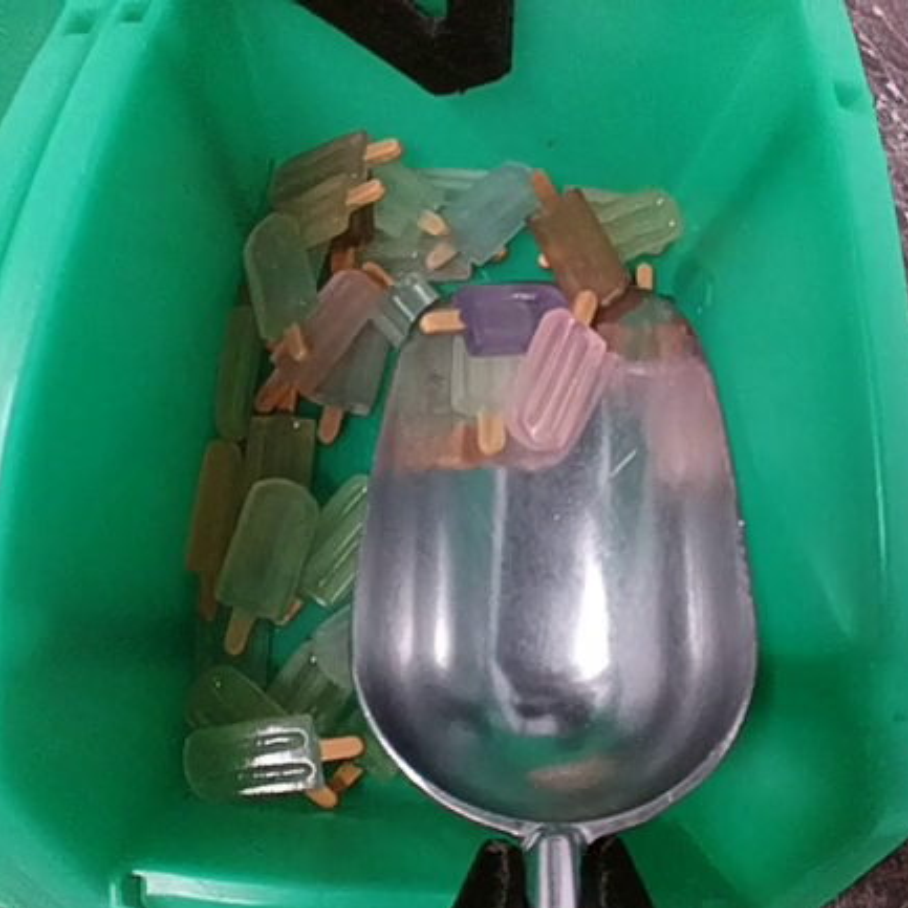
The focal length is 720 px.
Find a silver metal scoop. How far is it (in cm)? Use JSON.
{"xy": [556, 617], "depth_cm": 9.9}
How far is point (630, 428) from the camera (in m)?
0.116
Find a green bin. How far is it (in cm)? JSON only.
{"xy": [732, 105], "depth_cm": 12.5}
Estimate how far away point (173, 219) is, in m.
0.102
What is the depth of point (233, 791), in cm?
11.7
